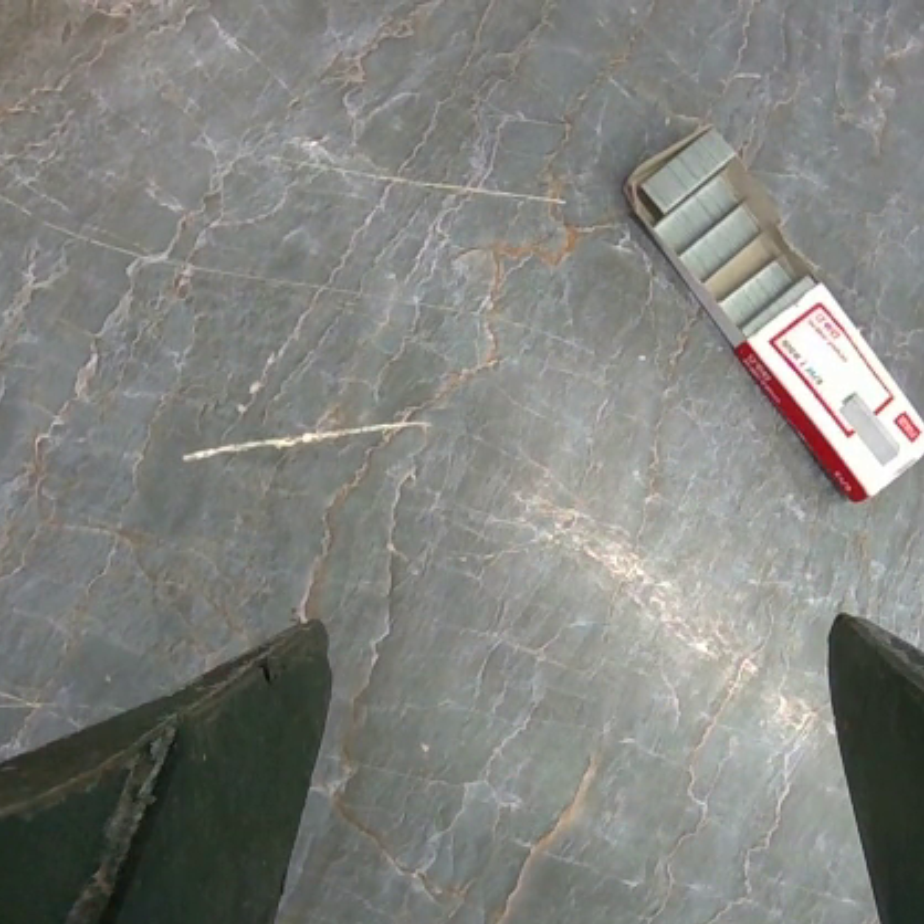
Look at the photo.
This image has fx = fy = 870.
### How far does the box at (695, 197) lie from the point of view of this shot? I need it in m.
around 0.295 m

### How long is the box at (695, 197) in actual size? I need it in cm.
around 13.4 cm

